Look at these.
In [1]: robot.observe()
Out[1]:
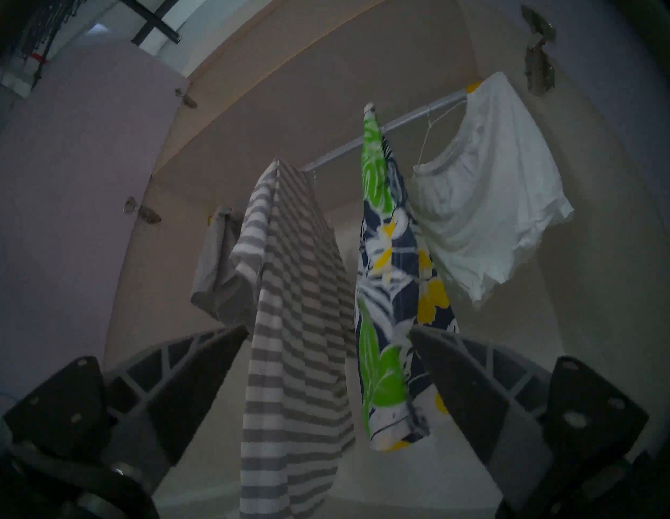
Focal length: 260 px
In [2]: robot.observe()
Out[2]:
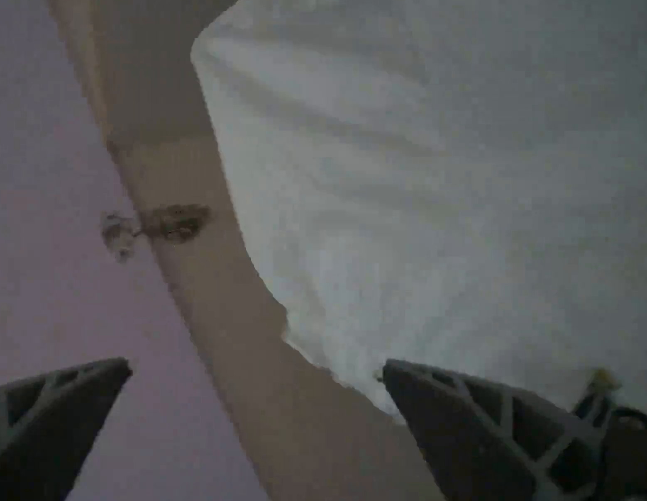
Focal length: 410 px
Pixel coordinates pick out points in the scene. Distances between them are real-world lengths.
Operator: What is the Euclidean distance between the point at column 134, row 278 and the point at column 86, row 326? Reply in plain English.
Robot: The actual distance between the point at column 134, row 278 and the point at column 86, row 326 is close to 6.7 centimeters.
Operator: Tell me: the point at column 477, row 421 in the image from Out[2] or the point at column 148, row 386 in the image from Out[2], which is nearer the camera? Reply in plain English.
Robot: In the depth comparison of the point at column 477, row 421 in the image from Out[2] and the point at column 148, row 386 in the image from Out[2], the closer one is the point at column 477, row 421 in the image from Out[2].
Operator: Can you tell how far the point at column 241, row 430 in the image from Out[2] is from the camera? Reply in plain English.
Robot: From the lens, the point at column 241, row 430 in the image from Out[2] is about 35.8 centimeters away.
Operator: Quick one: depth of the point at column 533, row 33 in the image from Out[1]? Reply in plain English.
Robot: The point at column 533, row 33 in the image from Out[1] has a depth from the camera of 20.1 centimeters.
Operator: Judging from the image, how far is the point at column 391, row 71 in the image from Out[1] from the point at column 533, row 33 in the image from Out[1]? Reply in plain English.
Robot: From the point at column 391, row 71 in the image from Out[1] to the point at column 533, row 33 in the image from Out[1] it is 37.7 centimeters.
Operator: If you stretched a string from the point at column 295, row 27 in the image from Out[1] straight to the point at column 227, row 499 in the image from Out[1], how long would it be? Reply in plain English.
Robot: A straight line from the point at column 295, row 27 in the image from Out[1] to the point at column 227, row 499 in the image from Out[1] would be 152.8 centimeters long.
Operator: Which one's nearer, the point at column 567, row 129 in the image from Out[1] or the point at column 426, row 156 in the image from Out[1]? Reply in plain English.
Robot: Between the point at column 567, row 129 in the image from Out[1] and the point at column 426, row 156 in the image from Out[1], the one more in the foreground is the point at column 567, row 129 in the image from Out[1].
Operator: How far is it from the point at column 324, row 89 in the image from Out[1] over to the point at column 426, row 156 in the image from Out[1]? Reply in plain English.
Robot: The Euclidean distance from the point at column 324, row 89 in the image from Out[1] to the point at column 426, row 156 in the image from Out[1] measures 37.0 centimeters.
